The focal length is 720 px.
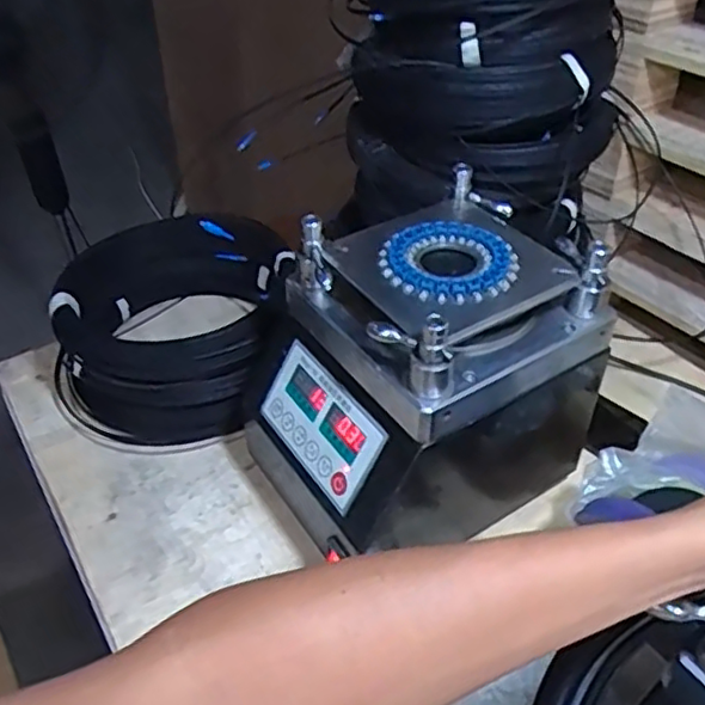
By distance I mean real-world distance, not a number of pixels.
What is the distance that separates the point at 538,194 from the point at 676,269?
0.388m

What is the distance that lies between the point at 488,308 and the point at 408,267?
0.262ft

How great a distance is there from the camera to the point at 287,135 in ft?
4.796

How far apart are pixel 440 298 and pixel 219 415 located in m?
0.350

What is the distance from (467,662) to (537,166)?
0.690 metres

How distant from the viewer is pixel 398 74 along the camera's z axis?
0.839 m

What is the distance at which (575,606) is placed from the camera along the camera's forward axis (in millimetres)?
316

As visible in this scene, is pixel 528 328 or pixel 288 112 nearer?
pixel 528 328

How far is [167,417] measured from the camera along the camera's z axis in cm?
81.4

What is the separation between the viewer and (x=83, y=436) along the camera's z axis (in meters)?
0.843

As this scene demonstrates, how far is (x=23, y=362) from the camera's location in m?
0.939

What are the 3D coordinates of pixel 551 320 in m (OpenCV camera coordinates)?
(0.173, -0.028, 0.623)

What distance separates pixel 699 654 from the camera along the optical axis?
397 millimetres

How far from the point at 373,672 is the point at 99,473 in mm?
596

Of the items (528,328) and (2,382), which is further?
(2,382)

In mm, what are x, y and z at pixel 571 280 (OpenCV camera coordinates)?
(187, -62, 612)

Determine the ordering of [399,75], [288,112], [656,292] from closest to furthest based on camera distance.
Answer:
[399,75]
[656,292]
[288,112]

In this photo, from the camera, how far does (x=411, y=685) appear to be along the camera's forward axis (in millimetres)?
292

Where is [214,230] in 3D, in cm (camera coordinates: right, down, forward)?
(-18.6, -16.5, 95.8)

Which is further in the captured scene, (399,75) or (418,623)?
(399,75)

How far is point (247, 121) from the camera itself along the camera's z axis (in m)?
1.407

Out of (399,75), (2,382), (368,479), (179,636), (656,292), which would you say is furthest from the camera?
(656,292)

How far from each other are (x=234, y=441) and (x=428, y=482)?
0.237m
